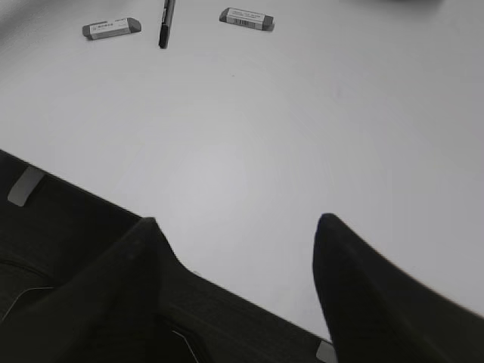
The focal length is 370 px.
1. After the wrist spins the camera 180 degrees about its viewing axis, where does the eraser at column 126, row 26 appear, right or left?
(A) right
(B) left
A
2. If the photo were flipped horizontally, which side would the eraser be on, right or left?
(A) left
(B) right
B
